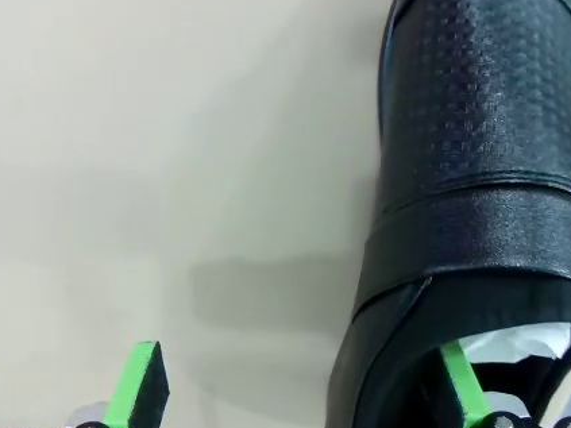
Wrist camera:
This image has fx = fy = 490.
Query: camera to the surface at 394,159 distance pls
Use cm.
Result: Maybe 14.8 cm.
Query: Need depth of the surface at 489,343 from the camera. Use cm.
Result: Roughly 12.7 cm.
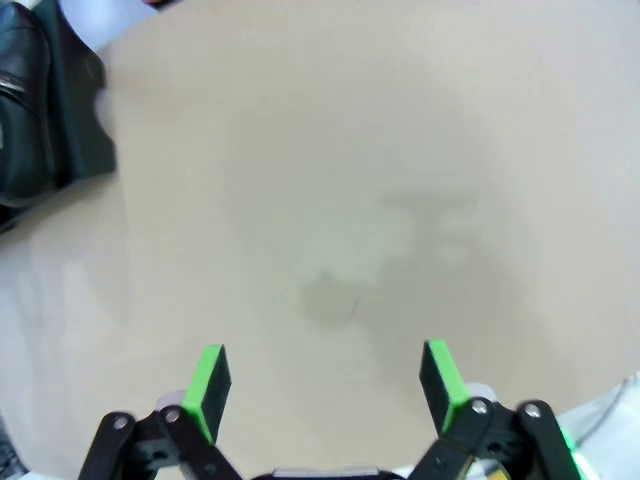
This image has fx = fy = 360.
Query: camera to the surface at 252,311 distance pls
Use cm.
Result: Maybe 35.0 cm.
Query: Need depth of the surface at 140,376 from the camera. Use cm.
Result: Roughly 37.2 cm.
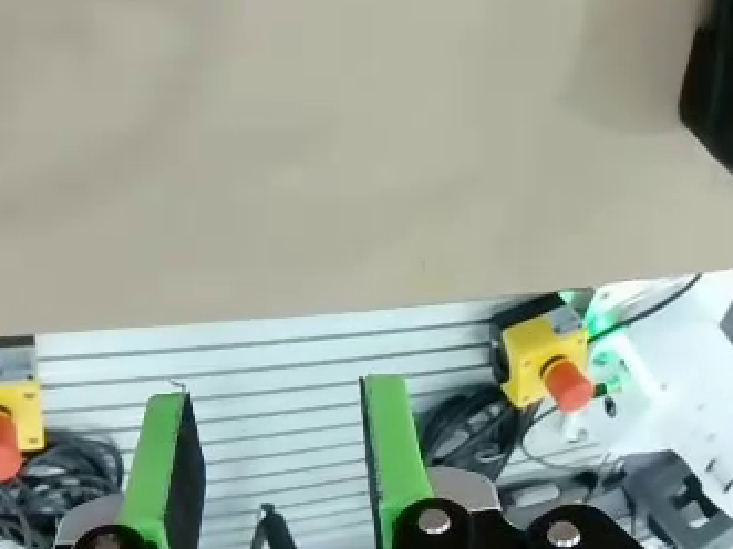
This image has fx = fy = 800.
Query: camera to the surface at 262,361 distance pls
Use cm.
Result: Maybe 67.3 cm.
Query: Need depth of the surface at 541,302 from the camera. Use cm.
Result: Roughly 75.9 cm.
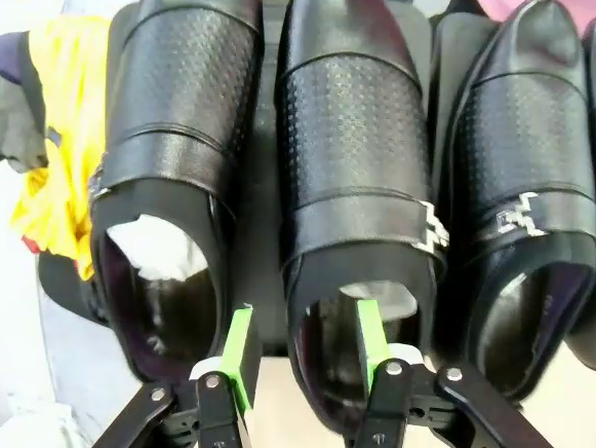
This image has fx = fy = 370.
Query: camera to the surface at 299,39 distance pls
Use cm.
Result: Maybe 17.8 cm.
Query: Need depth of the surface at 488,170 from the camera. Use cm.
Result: Roughly 18.9 cm.
